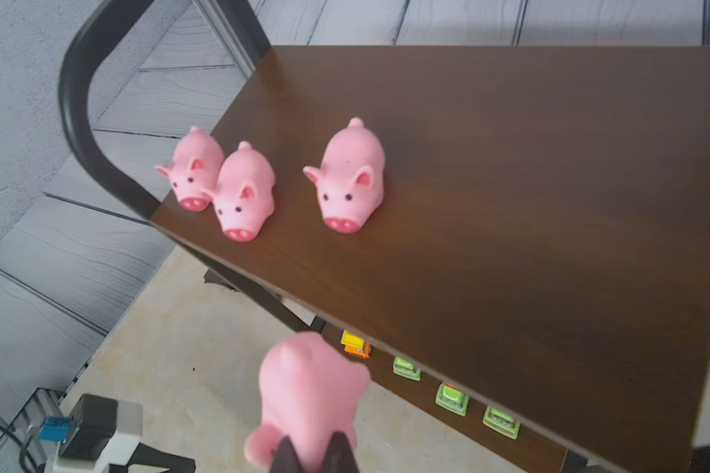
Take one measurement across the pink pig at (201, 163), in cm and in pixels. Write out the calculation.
True span ≈ 3.8 cm
Edges: (174, 193), (219, 145)
Span in pixels = sqrt((219 - 174)^2 + (193 - 145)^2) = 66 px
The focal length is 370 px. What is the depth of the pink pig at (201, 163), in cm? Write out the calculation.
Distance from the camera = focal length * true span / span in pixels = 370 * 3.8 / 66 = 21.3 cm
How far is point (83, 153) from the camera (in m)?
0.21
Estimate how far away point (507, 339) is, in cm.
13.2
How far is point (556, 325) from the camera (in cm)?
12.8
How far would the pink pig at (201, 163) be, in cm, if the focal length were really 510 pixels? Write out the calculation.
Distance from the camera = focal length * true span / span in pixels = 510 * 3.8 / 66 = 29.4 cm
